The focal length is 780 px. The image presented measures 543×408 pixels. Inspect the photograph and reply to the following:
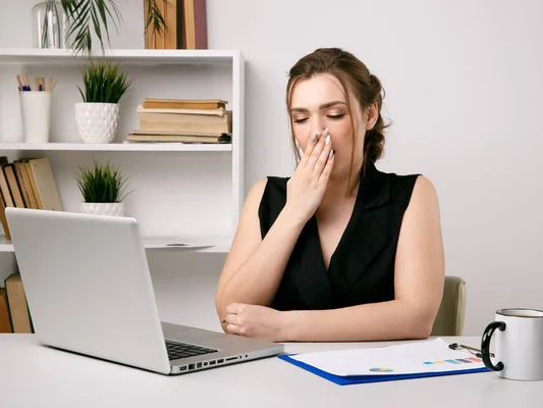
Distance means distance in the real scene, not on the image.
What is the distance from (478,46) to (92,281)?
2208 mm

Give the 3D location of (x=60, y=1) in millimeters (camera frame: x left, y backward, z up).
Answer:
(809, -2992, 776)

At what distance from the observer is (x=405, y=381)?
123 cm

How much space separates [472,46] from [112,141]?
1.44 metres

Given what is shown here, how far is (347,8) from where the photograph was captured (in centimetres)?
307

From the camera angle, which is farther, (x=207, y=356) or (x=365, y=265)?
(x=365, y=265)

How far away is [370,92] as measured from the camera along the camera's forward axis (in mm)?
2053

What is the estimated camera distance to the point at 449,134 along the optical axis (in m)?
3.08

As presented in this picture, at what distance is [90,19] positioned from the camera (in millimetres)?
3036

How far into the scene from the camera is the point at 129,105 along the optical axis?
3.08 metres

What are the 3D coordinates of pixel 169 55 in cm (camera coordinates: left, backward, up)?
(37, -283, 54)

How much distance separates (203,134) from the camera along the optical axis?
2.85 meters

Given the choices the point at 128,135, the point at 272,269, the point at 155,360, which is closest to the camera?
the point at 155,360

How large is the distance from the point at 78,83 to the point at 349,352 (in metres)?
2.04

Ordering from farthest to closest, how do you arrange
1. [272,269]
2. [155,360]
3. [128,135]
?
[128,135] > [272,269] > [155,360]

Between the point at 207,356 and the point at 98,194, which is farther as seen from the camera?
the point at 98,194

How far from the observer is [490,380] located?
1.24 m

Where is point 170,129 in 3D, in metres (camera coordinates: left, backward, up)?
(0.37, -2.85, 0.27)

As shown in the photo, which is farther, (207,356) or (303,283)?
(303,283)

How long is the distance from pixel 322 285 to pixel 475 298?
143 cm

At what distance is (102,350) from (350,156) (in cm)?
90

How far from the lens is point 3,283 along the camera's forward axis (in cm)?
314

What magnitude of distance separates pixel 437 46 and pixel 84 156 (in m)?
1.46
